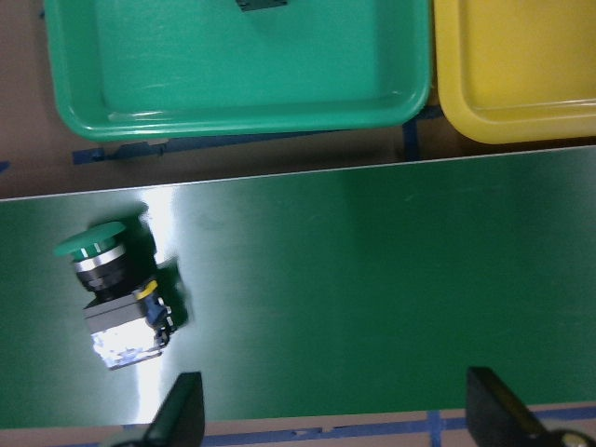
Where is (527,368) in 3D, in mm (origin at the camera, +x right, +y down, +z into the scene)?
(135, 86, 256)

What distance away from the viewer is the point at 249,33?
0.992 ft

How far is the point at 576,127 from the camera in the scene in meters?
0.272

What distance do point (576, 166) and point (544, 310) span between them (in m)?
0.084

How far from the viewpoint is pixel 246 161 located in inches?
12.51

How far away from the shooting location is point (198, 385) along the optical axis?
13.8 cm

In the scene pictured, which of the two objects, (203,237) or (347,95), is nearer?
(203,237)

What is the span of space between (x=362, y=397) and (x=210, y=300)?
110mm

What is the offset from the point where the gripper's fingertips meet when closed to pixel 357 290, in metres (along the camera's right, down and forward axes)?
(0.022, -0.018, 0.096)

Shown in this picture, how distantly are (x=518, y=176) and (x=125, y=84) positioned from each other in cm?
26.8

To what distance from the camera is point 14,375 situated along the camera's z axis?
278 mm

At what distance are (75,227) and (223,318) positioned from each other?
0.105 meters

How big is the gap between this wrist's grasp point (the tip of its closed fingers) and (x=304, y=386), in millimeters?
115

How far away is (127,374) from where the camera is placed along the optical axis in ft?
0.901

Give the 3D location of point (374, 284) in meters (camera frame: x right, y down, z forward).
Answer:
(0.044, 0.036, 0.255)

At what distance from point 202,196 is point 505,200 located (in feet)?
0.566

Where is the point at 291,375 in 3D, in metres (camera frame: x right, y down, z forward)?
(-0.005, 0.094, 0.267)

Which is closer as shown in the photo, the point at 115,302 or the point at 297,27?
the point at 115,302

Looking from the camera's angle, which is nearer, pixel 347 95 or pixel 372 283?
pixel 372 283

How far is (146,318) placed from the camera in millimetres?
246

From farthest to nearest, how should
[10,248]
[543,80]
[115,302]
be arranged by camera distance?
[543,80], [10,248], [115,302]

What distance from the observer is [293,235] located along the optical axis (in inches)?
10.00

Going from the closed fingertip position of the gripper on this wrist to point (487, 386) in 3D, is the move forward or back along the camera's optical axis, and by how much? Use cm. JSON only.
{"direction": "back", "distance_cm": 3.1}

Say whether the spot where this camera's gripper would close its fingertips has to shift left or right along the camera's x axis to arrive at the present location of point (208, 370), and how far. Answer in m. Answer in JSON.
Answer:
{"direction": "left", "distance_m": 0.069}

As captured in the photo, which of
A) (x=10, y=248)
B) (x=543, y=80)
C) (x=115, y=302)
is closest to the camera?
(x=115, y=302)

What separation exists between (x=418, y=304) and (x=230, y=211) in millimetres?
123

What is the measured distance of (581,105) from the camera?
0.293 m
